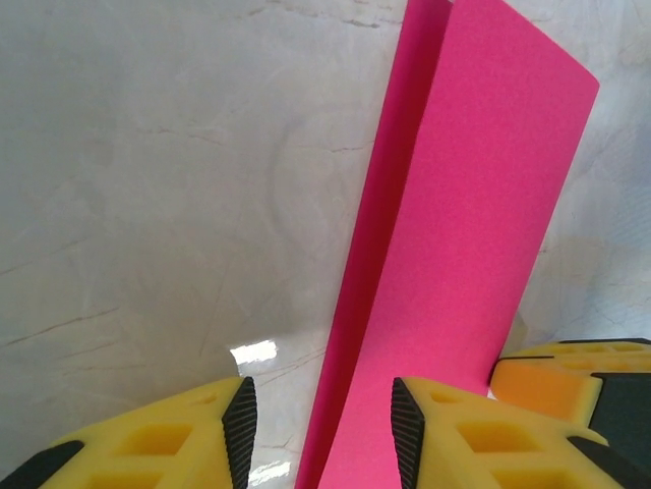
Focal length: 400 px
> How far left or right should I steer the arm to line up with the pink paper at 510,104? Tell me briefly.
Just about 5.8 centimeters right.
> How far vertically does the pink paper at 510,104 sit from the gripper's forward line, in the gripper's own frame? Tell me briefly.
Around 5.8 centimeters up, I think.
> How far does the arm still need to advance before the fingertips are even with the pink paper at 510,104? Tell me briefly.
Approx. 6.1 centimeters.
